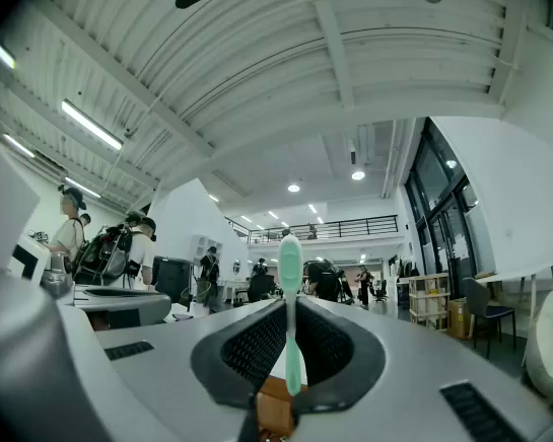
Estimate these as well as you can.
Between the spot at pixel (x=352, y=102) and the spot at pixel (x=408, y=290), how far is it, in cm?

approx. 507 centimetres

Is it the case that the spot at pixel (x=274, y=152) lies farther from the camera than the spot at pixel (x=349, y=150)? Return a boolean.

true

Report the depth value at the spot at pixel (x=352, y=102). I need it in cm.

approx. 111 centimetres

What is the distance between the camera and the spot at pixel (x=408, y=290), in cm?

approx. 338 centimetres

